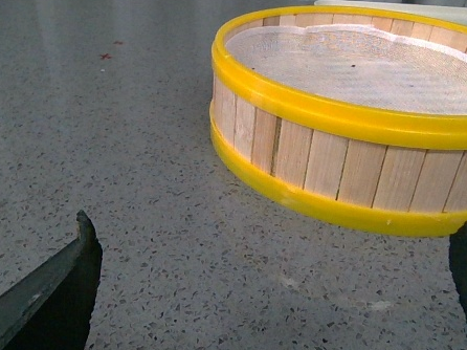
the basket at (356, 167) approach depth from the jaw tips: 9.5 centimetres
lateral move to align with the basket: right: 5.0 centimetres
